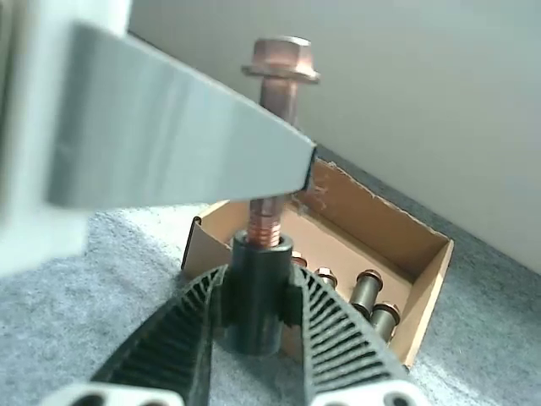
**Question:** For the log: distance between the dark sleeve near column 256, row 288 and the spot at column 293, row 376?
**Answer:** 6 inches.

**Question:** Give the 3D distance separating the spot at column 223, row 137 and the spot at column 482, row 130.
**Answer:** 16 inches.

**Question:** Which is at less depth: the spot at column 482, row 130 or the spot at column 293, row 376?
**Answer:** The spot at column 293, row 376.

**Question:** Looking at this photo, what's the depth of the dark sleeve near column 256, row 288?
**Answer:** 4 inches.

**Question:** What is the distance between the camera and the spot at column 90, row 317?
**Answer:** 9 inches.

